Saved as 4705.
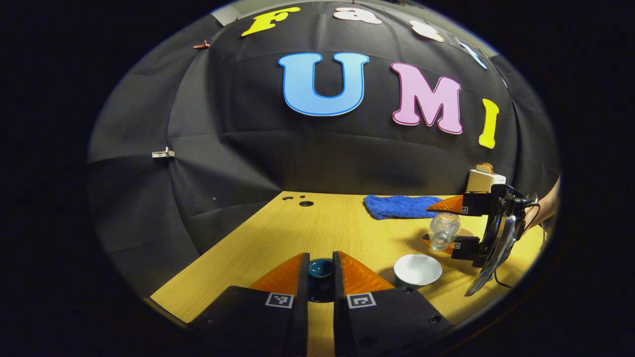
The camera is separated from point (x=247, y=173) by 63.8 cm.
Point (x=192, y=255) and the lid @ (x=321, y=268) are 70.3 cm apart.
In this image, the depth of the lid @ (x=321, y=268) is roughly 11.4 cm.
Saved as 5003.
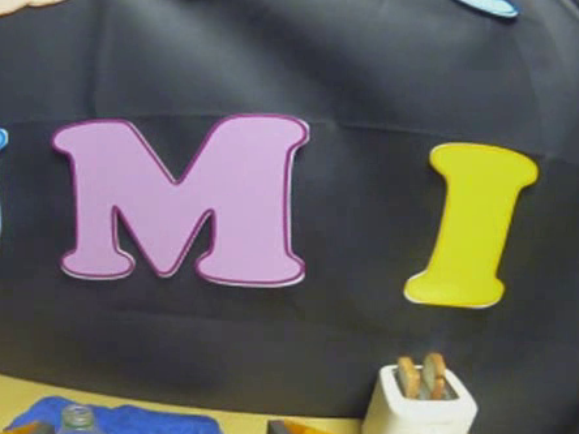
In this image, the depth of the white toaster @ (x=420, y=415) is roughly 46.7 cm.
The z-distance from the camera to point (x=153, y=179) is 60.8 cm.
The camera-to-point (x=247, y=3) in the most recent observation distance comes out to 59.9 cm.
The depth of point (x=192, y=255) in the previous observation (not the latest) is 45.8 cm.
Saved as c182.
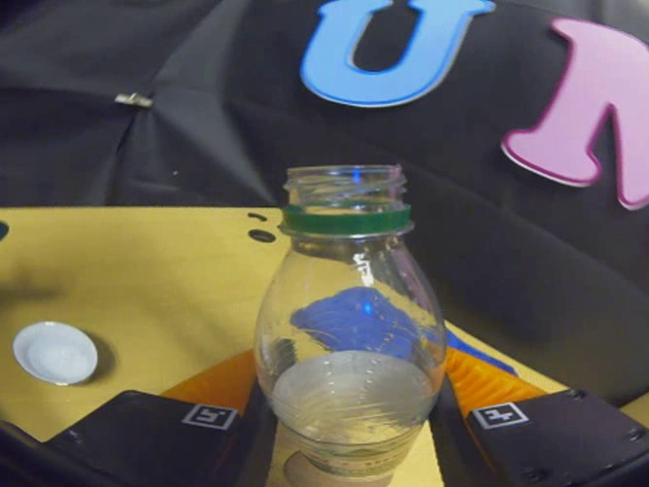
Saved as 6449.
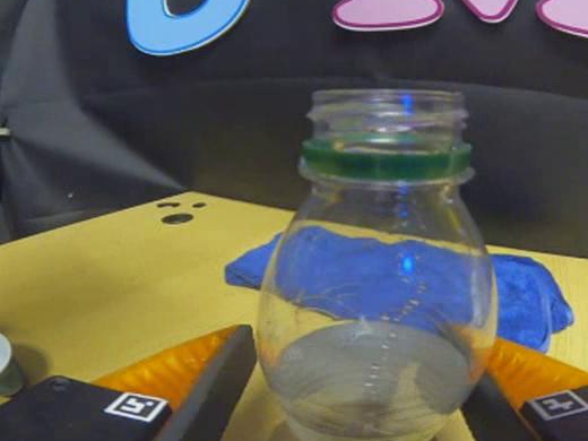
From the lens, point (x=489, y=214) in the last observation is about 43.7 cm away.
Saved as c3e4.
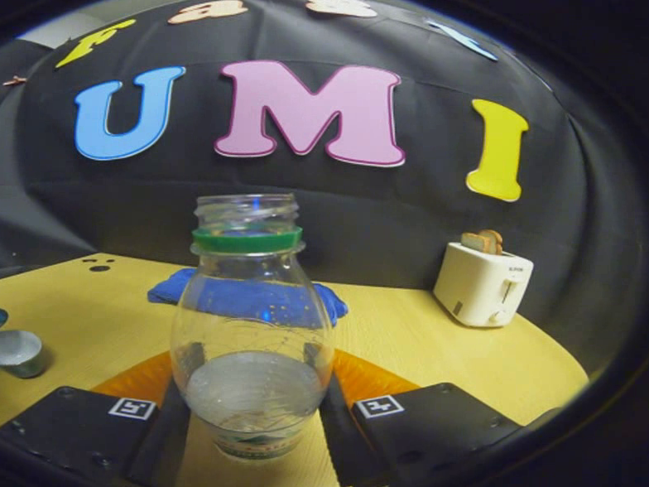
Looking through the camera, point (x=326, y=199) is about 55.2 cm away.
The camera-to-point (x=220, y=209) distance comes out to 7.7 cm.
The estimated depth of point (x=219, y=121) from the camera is 47.6 cm.
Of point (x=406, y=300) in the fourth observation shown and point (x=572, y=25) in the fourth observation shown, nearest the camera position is point (x=406, y=300) in the fourth observation shown.
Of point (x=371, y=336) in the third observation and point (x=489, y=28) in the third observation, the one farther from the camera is point (x=489, y=28) in the third observation.
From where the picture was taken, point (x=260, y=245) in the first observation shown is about 31.1 cm away.
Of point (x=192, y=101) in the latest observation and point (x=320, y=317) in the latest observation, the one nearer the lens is point (x=320, y=317) in the latest observation.
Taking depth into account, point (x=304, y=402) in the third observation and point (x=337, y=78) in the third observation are 52.0 cm apart.
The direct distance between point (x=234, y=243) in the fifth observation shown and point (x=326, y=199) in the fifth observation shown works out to 48.9 cm.
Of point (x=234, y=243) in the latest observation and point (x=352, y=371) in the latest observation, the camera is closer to point (x=234, y=243) in the latest observation.
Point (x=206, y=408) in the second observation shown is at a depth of 65.3 cm.
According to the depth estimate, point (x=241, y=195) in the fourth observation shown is 65.9 cm from the camera.
